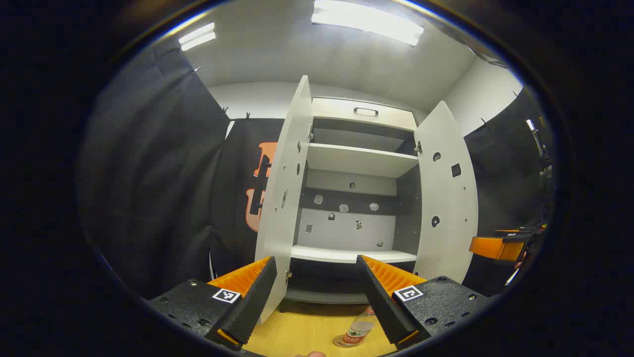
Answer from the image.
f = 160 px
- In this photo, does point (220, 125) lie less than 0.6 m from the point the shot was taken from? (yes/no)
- No
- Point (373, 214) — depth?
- 0.746 m
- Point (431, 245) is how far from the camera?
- 0.377 m
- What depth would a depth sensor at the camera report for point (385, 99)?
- 2.002 m
